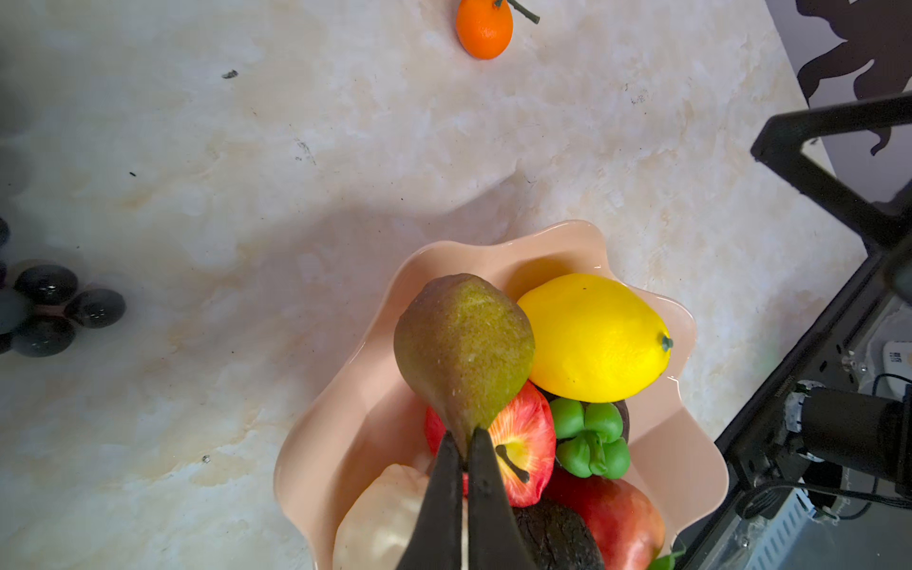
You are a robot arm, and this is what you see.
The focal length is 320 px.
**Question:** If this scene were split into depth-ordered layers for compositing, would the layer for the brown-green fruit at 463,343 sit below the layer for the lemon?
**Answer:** no

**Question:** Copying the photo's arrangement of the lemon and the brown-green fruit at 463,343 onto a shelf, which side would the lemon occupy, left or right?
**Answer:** right

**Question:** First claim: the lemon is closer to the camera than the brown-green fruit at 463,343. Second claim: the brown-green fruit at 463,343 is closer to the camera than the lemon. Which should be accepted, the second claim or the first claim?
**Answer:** the second claim

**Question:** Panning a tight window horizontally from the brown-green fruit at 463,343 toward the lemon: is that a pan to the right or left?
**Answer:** right

